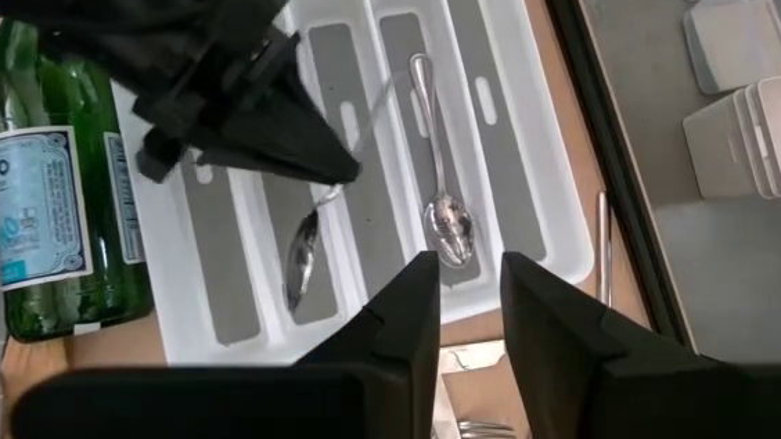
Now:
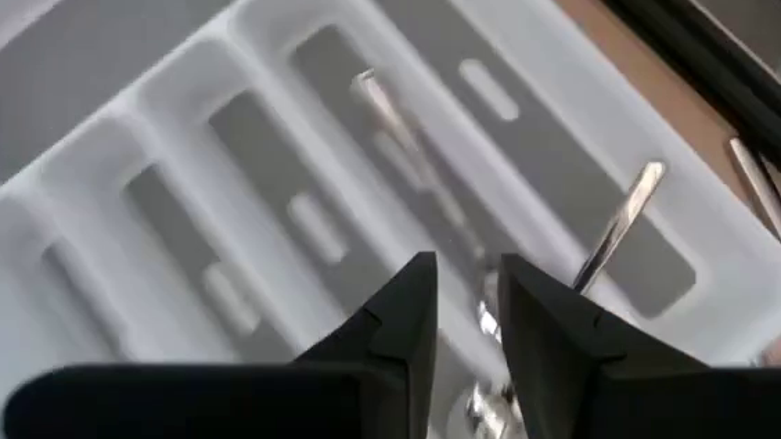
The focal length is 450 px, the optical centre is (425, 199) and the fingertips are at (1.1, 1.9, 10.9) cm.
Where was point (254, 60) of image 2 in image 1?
[370, 10]
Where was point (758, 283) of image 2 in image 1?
[574, 260]
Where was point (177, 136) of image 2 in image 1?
[298, 27]
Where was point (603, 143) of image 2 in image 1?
[533, 163]
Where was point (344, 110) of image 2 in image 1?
[397, 68]
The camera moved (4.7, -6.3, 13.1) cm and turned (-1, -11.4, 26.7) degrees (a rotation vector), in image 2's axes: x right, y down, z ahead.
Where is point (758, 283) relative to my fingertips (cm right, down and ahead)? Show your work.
In image 1: (574, 260)
Lens distortion: small
Without the rotation = (574, 260) rotated by (1, 11.4, -26.7) degrees = (690, 156)
Shift in y = 156 - 283 = -127 px
Pixels from centre = 156 - 199 = -43 px
Depth = (focal length * move down - pixels from centre * move ahead) / shift = (450 * (-6.3) - (-43) * 13.1) / (-127) = (-2835 - (-563.3)) / (-127) = -2271.7 / (-127) = 17.9 cm
Right of the camera ~ 13.4 cm
Down from the camera ~ 3.4 cm
Offset = (right, down, depth) - fingertips = (13.4, 3.4, 17.9) - (1.1, 1.9, 10.9) = (12.3, 1.5, 7.0) cm
Between the fingers? no
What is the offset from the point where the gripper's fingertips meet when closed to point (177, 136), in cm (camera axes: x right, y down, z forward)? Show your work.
In image 1: (298, 27)
Lens distortion: small
Without the rotation = (298, 27) rotated by (1, 11.4, -26.7) degrees = (325, 79)
Shift in x = 325 - 177 = 148 px
Pixels from centre = 325 - 425 = -100 px
Depth = (focal length * move right - pixels from centre * move ahead) / shift = (450 * 4.7 - (-100) * 13.1) / 148 = (2115 - (-1310)) / 148 = 3425 / 148 = 23.1 cm
Right of the camera = (x - centre x) * depth / focal length = (177 - 425) * 23.1 / 450 = -12.7 cm
Down from the camera = (y - centre y) * depth / focal length = (136 - 199) * 23.1 / 450 = -3.2 cm
Offset = (right, down, depth) - fingertips = (-12.7, -3.2, 23.1) - (1.1, 1.9, 10.9) = (-13.8, -5.1, 12.2) cm
Between the fingers? no
